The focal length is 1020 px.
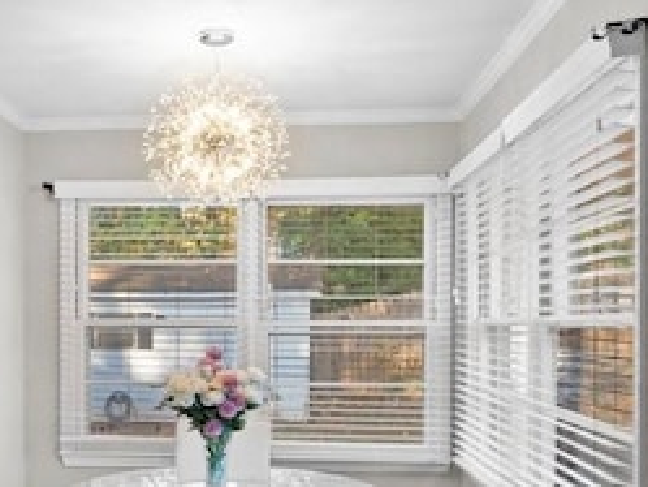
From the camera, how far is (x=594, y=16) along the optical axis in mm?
3060

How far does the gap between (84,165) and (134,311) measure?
82 cm

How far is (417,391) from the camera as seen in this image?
17.2 ft

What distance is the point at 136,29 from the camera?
372cm

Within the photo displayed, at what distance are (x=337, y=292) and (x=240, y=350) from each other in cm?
58

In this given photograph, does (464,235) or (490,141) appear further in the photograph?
(464,235)

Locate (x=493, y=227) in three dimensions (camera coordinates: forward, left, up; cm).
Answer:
(441, -70, 6)

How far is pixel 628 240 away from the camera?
9.05ft

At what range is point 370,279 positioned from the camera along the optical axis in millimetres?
5287

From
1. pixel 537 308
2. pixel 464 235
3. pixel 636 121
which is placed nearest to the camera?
pixel 636 121

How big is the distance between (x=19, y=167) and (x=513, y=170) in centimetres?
259

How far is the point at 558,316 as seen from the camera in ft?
11.3

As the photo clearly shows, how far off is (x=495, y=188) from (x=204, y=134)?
4.32 feet

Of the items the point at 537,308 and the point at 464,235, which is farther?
the point at 464,235

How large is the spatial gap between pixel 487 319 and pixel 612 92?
5.72 ft

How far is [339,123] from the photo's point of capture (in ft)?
17.5

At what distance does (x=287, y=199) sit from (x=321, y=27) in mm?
1616

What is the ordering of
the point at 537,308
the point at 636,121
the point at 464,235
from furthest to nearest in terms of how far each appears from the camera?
the point at 464,235
the point at 537,308
the point at 636,121

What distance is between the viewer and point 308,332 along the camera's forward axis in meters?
5.27

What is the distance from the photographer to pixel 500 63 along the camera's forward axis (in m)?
4.23

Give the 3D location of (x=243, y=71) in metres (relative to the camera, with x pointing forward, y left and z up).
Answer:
(4.40, 0.35, 0.74)

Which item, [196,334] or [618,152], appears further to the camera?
[196,334]

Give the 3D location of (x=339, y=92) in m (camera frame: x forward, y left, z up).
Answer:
(4.86, -0.06, 0.71)
